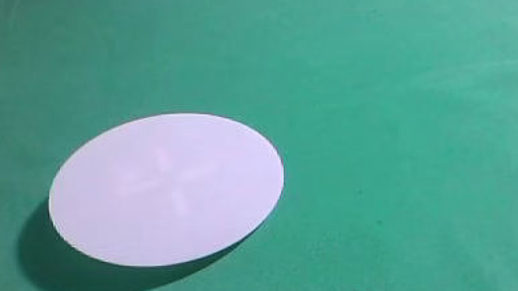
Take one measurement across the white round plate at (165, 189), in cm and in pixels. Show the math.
Actual size ≈ 11.6 cm
Opposite edges: (51, 215), (281, 164)
Size in the image = √((281 − 51)² + (215 − 164)²) = 236 px
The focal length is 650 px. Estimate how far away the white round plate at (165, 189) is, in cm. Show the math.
Distance from the camera = focal length × actual size / size in the image = 650 × 11.6 / 236 = 31.9 cm
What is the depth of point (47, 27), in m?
0.522
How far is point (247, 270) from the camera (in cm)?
29.5
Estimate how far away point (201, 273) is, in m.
0.298
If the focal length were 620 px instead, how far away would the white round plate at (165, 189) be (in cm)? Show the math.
Distance from the camera = focal length × actual size / size in the image = 620 × 11.6 / 236 = 30.5 cm
